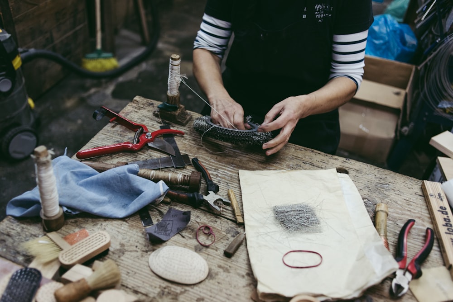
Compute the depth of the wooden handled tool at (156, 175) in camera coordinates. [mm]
1116 millimetres
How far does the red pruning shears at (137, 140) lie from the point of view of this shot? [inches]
48 inches
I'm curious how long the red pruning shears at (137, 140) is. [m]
0.24 metres
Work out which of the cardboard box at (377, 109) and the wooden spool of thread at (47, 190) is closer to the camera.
the wooden spool of thread
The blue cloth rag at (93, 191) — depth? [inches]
42 inches
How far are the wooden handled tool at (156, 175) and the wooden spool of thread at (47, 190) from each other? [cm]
24 centimetres
